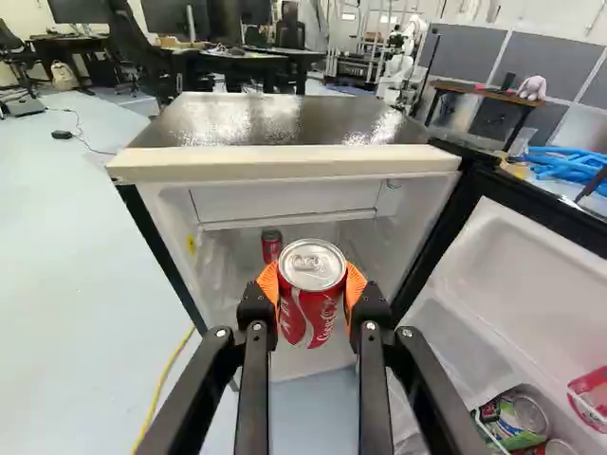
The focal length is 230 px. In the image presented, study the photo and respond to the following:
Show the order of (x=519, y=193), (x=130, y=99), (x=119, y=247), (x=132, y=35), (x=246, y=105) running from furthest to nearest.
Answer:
(x=130, y=99) > (x=132, y=35) > (x=119, y=247) > (x=246, y=105) > (x=519, y=193)

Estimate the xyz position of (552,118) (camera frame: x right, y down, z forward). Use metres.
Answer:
(2.644, -1.311, 2.399)

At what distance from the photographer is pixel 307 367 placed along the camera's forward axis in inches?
31.11

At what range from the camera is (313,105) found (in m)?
0.484

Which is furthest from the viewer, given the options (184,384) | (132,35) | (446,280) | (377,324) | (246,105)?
(132,35)

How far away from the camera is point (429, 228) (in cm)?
39.0

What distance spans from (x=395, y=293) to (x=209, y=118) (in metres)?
0.500

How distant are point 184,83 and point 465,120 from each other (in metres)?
3.077

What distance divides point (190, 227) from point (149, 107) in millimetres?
3959

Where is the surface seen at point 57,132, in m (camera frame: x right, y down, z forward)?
(-2.596, -1.068, 2.210)

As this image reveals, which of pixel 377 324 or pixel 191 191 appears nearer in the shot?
pixel 377 324

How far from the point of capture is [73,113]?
9.244ft

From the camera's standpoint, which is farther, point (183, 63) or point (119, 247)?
point (183, 63)

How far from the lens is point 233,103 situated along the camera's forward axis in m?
0.455

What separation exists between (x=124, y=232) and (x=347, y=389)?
138.9cm

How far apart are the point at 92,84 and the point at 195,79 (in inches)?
156.83

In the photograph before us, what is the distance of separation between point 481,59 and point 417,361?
3667 mm

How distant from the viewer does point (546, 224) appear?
0.844 feet

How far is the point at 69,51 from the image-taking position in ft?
11.000

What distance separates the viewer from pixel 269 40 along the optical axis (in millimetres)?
2112

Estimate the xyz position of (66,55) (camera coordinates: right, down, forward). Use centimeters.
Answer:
(-402.4, -298.1, 347.7)

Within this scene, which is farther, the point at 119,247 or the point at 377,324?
the point at 119,247

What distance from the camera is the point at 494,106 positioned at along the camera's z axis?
2.541 m
